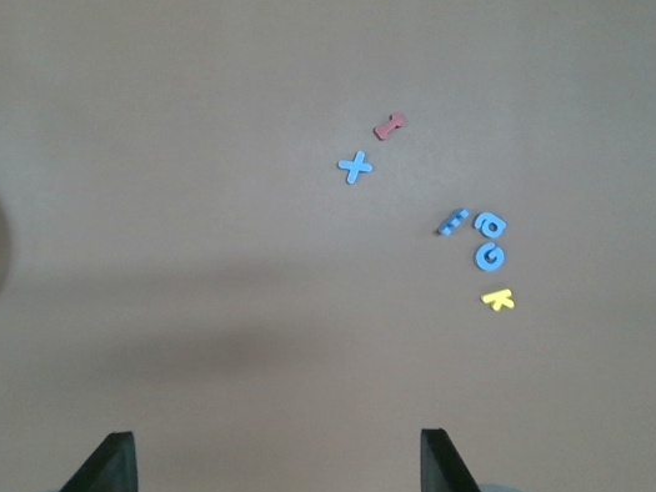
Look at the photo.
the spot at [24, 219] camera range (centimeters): 54.7
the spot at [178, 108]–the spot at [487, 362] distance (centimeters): 46.8
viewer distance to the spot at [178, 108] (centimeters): 54.4
